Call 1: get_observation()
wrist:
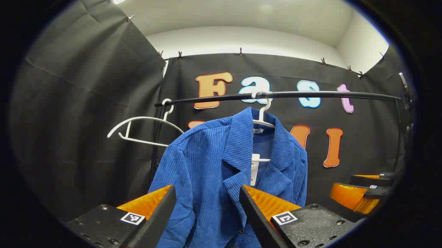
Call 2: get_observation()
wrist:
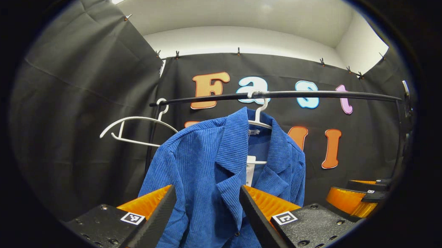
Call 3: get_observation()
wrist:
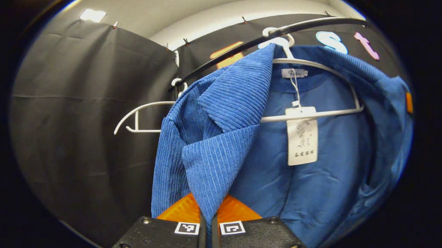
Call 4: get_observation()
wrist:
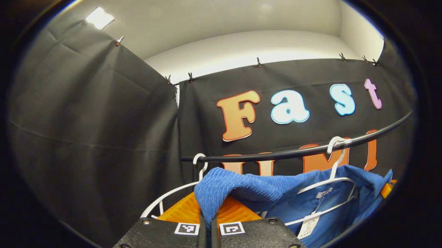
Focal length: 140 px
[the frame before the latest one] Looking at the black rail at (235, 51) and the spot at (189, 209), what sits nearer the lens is the spot at (189, 209).
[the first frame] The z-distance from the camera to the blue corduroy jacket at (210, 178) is 21.2cm.
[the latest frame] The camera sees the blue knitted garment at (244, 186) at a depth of 10.2cm.
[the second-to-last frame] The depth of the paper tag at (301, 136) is 17.0cm.
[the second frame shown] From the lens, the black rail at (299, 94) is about 26.1cm away.
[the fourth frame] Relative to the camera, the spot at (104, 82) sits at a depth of 37.1cm.
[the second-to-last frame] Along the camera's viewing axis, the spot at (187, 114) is 15.2cm out.
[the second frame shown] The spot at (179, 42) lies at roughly 143.7cm from the camera.
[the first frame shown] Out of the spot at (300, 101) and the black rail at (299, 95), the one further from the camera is the spot at (300, 101).
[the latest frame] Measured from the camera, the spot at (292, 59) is 80.4cm away.
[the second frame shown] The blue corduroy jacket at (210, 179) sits 20.6cm from the camera.
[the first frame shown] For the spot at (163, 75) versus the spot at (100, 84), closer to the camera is the spot at (100, 84).
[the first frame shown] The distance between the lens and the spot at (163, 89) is 94.4cm.
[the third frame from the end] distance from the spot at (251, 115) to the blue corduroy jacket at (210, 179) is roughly 17.4cm
